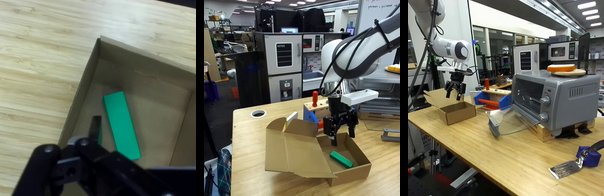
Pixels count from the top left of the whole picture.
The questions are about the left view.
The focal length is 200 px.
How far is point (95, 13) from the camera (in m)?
0.283
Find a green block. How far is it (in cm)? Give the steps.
Position in the image: (122, 126)
Endpoints: (111, 129), (132, 124)
Apparent span = √((132 - 111)² + (129 - 124)²) = 22 px
Physical span ≈ 2.8 cm
Distance from the camera = focal length × physical span / apparent span = 200 × 2.8 / 22 = 25.5 cm
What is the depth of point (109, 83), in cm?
27.7
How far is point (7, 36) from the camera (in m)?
0.270
